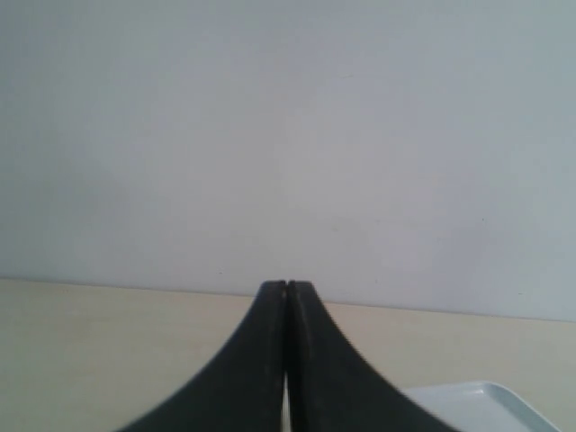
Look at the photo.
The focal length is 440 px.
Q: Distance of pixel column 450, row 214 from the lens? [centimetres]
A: Depth: 67.9 cm.
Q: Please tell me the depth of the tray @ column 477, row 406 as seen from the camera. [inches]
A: Looks like 19.4 in.
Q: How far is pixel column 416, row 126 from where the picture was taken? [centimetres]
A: I'd estimate 63.2 cm.
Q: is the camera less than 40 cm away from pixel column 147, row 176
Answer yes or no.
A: no
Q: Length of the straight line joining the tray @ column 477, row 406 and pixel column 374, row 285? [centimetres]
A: 24.5 cm or so.
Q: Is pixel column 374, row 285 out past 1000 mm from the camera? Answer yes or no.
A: no
